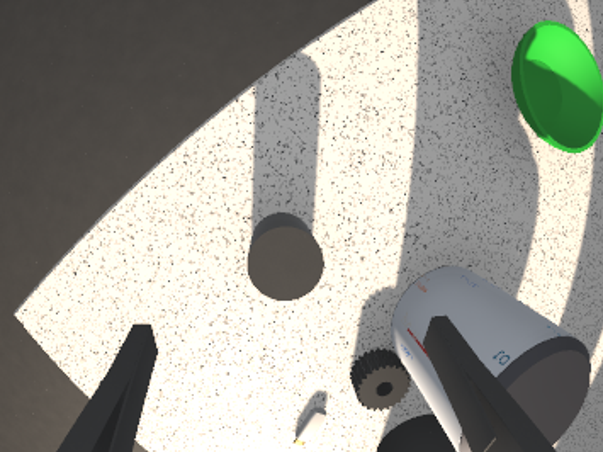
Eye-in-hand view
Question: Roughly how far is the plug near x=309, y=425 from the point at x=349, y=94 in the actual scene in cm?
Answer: 21.3

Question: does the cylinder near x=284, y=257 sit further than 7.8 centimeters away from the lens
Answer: Yes

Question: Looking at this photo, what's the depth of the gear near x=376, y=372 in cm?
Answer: 20.2

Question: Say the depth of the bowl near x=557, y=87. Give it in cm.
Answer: 20.0

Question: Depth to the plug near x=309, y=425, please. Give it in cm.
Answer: 22.1

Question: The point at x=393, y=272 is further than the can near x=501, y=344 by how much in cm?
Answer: 9.0

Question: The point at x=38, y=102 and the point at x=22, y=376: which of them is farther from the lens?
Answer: point at x=22, y=376

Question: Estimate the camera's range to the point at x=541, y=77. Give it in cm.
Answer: 19.8

